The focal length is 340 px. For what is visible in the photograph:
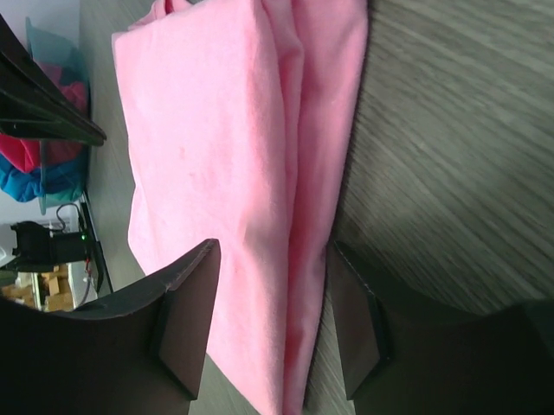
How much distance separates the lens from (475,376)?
44 millimetres

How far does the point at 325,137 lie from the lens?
14.1 cm

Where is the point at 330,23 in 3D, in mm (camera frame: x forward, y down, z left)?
(128, -70, -20)

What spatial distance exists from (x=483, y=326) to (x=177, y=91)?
191mm

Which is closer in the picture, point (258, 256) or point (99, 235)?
point (258, 256)

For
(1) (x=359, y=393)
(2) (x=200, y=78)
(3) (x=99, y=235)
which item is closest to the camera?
(1) (x=359, y=393)

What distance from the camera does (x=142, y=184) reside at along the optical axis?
0.882 feet

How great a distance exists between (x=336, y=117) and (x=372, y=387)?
0.321ft

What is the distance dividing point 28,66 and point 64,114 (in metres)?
0.04

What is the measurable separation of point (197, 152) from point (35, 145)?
1.765ft

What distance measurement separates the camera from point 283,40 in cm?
12.6

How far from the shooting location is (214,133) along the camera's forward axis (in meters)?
0.16

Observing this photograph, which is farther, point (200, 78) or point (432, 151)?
point (200, 78)

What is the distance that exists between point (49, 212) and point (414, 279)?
81.1 cm

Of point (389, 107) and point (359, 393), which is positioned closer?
point (359, 393)

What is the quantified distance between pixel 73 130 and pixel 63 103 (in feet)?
0.08

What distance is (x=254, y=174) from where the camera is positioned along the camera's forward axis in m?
0.13

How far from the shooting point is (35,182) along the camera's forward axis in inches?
24.24

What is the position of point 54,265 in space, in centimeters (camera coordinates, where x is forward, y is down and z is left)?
(63.9, 11.2, 42.7)

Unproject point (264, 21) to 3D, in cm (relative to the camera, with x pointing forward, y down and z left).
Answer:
(12.1, -6.7, 0.5)

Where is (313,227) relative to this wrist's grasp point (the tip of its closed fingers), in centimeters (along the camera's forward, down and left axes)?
(0.1, -0.9, -1.9)

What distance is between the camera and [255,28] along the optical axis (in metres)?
0.12

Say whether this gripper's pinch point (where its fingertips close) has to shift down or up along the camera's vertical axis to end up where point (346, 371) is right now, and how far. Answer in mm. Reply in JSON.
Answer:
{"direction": "down", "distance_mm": 34}

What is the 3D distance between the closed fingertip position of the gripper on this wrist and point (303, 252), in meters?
0.01

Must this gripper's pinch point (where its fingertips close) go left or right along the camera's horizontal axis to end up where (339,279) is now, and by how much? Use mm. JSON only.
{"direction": "right", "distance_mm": 24}

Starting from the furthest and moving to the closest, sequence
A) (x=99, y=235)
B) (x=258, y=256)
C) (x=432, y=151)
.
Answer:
(x=99, y=235) > (x=258, y=256) > (x=432, y=151)

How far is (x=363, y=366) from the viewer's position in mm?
85
